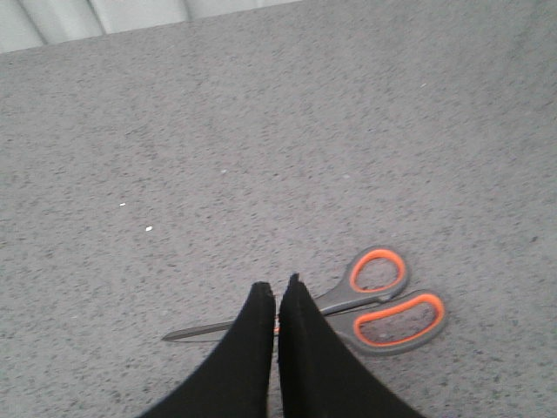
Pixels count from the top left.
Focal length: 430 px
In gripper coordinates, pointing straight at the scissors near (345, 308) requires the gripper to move down.
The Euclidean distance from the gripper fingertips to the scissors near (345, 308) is 205 millimetres.
